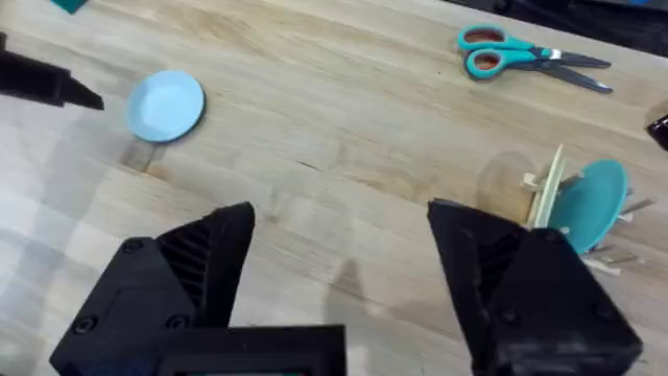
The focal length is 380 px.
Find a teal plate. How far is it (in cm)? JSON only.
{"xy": [165, 103], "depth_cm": 55.5}
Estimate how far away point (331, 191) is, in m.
0.50
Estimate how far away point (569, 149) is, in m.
0.49
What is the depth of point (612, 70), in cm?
52.1
